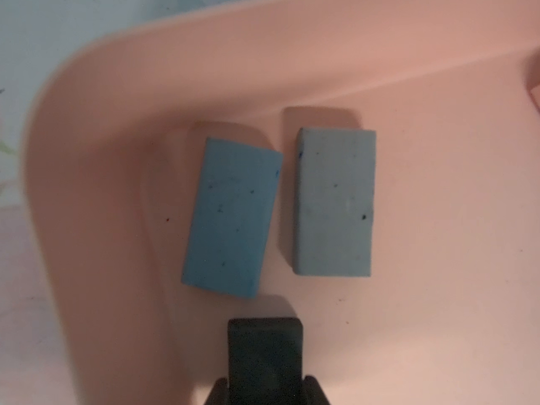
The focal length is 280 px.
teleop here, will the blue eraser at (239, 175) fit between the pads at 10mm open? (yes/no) No.
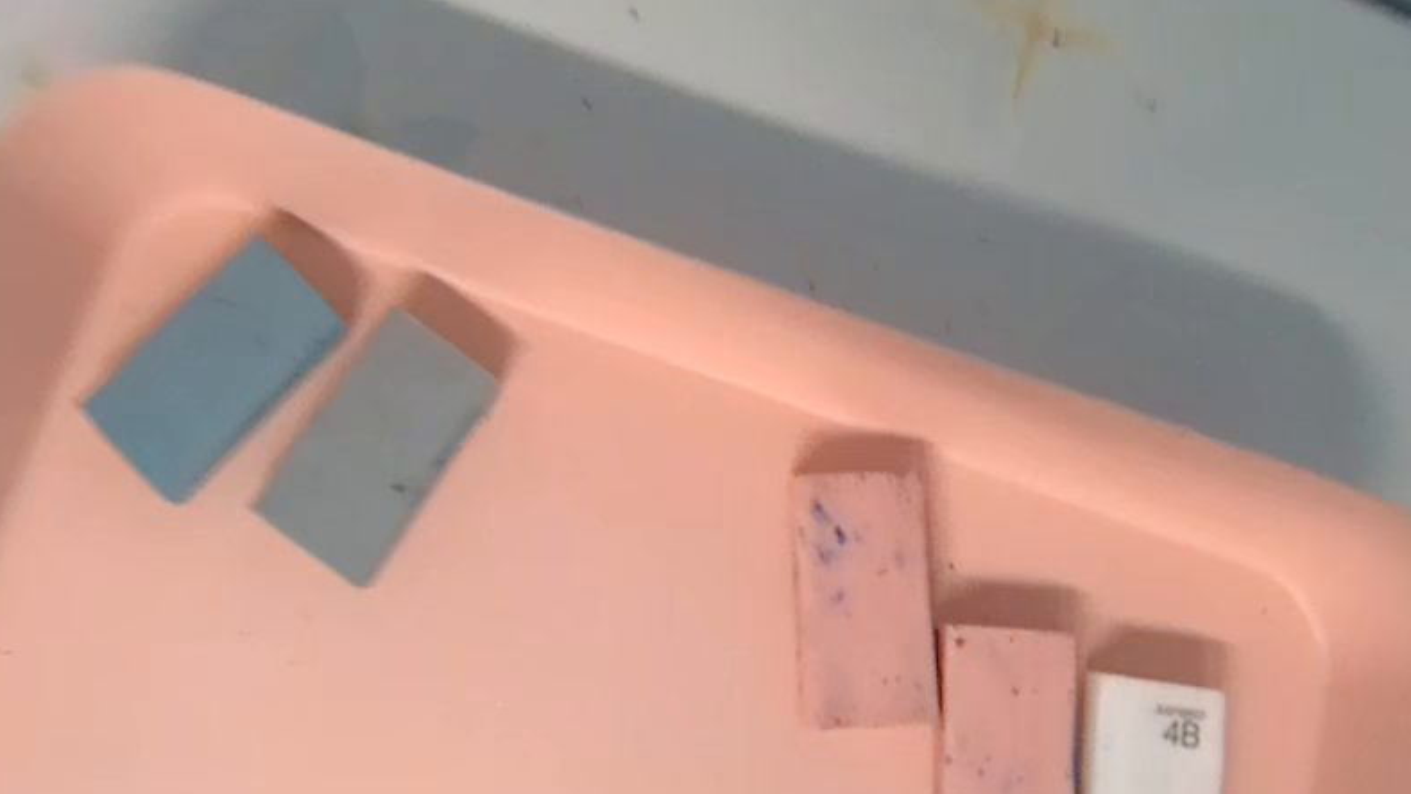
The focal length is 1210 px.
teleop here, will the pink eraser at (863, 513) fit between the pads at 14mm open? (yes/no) No.
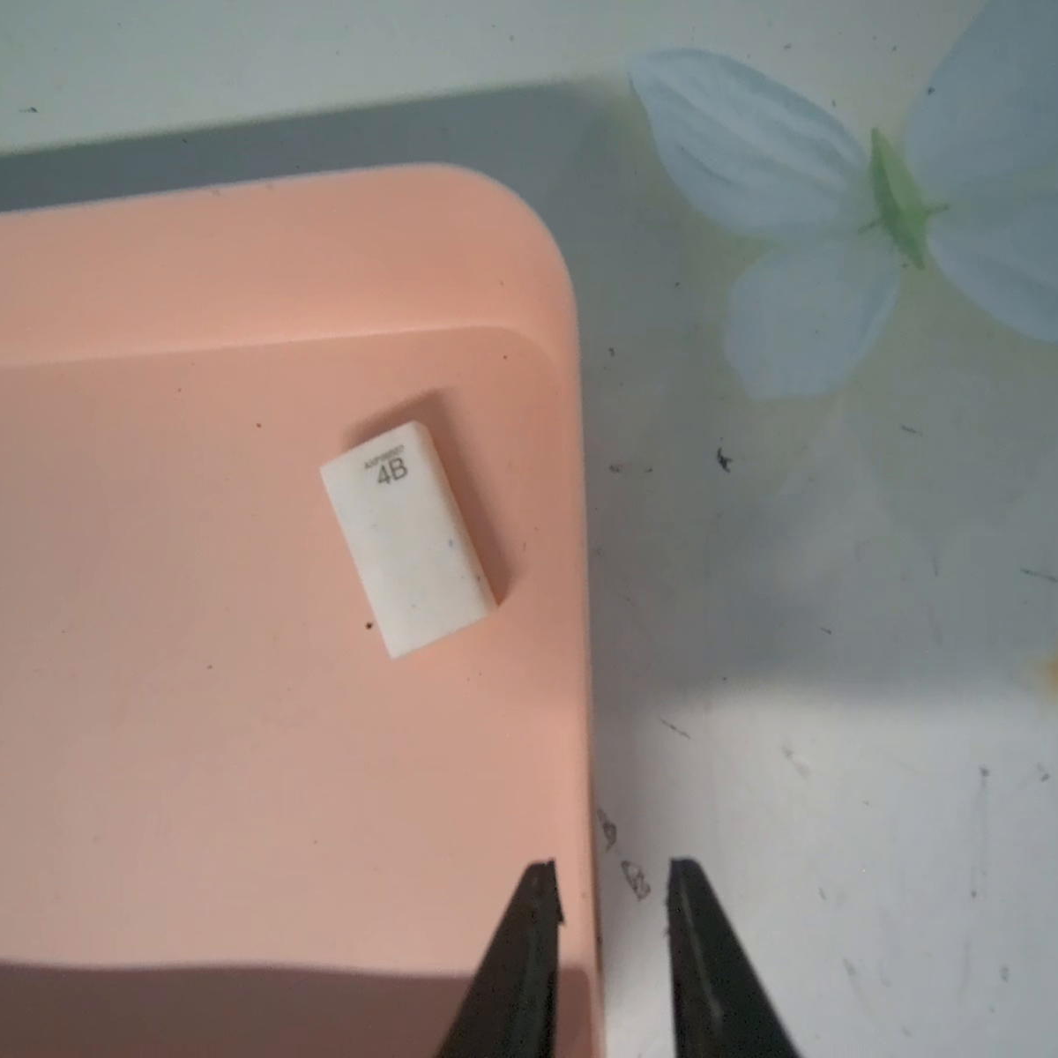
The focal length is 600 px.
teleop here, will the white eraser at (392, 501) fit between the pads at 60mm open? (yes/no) Yes.
